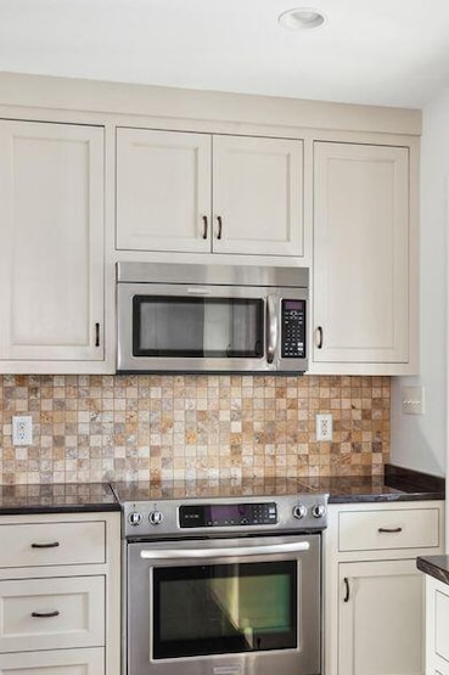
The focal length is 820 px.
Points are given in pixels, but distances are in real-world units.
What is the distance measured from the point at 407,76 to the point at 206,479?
70.5 inches

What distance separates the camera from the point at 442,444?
10.3 ft

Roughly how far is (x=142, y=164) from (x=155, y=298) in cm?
53

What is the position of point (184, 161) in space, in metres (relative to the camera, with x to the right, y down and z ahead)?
(-0.16, -0.69, 3.27)

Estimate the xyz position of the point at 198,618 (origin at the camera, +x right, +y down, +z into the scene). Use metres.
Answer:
(-0.09, 1.01, 2.88)

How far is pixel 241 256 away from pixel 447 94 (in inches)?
39.6

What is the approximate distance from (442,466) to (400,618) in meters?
0.61

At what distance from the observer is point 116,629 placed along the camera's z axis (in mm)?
2840

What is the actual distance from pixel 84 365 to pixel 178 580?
2.91 feet

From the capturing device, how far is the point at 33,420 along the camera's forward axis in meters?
3.34

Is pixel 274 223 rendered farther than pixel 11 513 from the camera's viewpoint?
Yes

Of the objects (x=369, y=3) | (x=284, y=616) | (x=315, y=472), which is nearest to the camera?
(x=369, y=3)

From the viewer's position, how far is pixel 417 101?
11.1 feet

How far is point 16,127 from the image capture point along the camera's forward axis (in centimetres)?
313

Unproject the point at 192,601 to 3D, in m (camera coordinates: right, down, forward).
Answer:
(-0.11, 0.95, 2.87)

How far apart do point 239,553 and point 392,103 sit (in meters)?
1.91

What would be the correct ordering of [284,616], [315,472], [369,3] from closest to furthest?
[369,3] → [284,616] → [315,472]

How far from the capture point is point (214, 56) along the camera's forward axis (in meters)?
2.93

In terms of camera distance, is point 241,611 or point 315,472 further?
point 315,472

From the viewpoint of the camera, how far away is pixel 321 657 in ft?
9.78

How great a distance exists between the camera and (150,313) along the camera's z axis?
312cm

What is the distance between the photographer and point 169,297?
3135 mm

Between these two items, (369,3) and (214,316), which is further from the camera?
(214,316)
